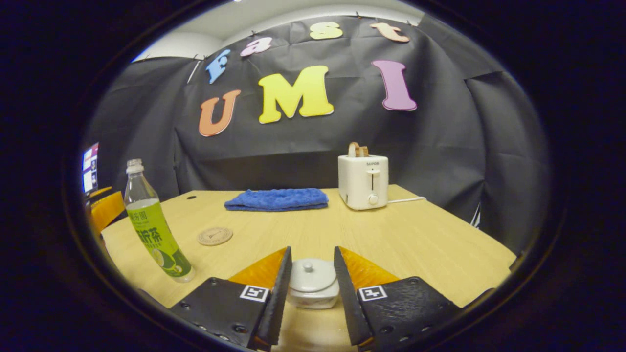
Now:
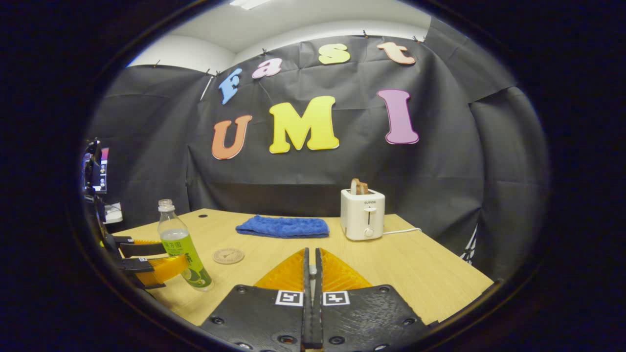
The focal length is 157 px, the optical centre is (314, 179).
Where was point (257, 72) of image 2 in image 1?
[245, 51]
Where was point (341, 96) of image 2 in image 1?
[334, 66]
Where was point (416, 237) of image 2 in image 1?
[424, 206]
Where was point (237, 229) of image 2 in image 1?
[226, 205]
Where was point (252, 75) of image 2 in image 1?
[241, 54]
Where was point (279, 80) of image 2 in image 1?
[268, 55]
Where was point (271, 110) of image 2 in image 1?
[260, 82]
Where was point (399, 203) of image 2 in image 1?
[399, 172]
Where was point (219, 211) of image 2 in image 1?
[209, 191]
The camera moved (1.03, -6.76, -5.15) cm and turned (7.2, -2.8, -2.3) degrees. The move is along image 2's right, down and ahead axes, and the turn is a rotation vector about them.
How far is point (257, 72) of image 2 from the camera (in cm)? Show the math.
Same point in image 1: (245, 51)
Lens distortion: too large to triangulate
Depth ≈ 85.8 cm
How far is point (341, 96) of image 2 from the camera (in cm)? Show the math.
Same point in image 1: (334, 66)
Lens distortion: too large to triangulate
Depth ≈ 69.7 cm
